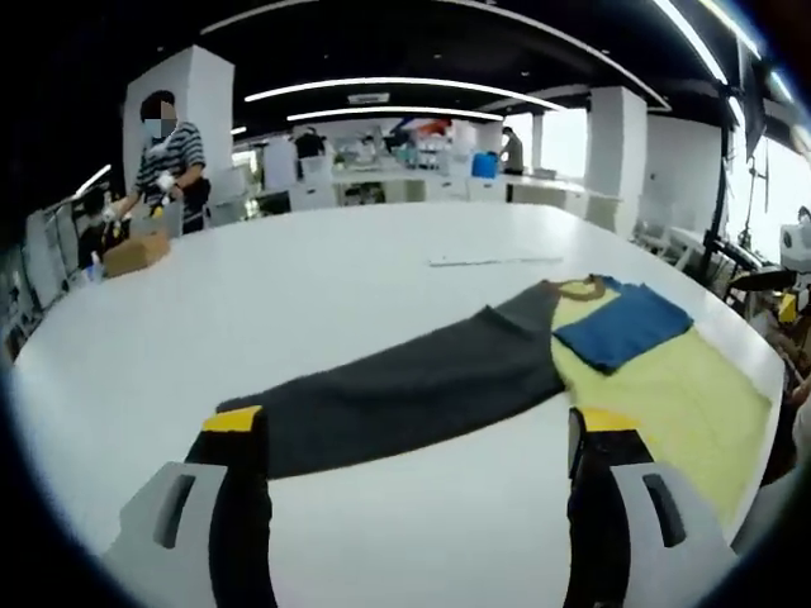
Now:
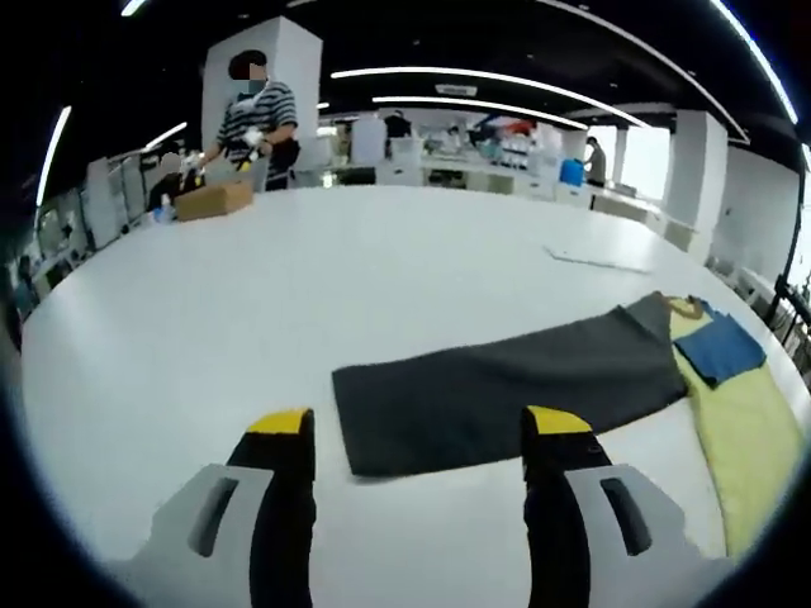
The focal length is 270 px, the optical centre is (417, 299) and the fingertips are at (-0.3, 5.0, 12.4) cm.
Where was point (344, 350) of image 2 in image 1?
[247, 377]
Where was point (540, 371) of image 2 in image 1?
[378, 388]
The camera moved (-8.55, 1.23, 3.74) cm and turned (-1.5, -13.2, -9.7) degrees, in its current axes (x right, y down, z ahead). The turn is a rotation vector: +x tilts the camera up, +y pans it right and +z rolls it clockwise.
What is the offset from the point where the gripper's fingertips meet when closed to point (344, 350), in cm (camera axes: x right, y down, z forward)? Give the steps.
Match in image 1: (247, 377)
Lens distortion: too large to triangulate
Depth by eye ~ 21.1 cm
Right of the camera ~ -6.0 cm
Down from the camera ~ 4.2 cm
From the fingertips = (right, down, depth) - fingertips = (-6.0, 4.2, 21.1) - (-0.3, 5.0, 12.4) = (-5.7, -0.8, 8.7) cm
If I closed now, would that point be between the fingertips? no
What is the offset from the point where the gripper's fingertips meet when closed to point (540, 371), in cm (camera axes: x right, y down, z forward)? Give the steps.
Match in image 1: (378, 388)
Lens distortion: too large to triangulate
Depth by eye ~ 19.1 cm
Right of the camera ~ 9.7 cm
Down from the camera ~ 5.7 cm
From the fingertips = (right, down, depth) - fingertips = (9.7, 5.7, 19.1) - (-0.3, 5.0, 12.4) = (10.0, 0.7, 6.7) cm
If I closed now, would that point be between the fingertips? no
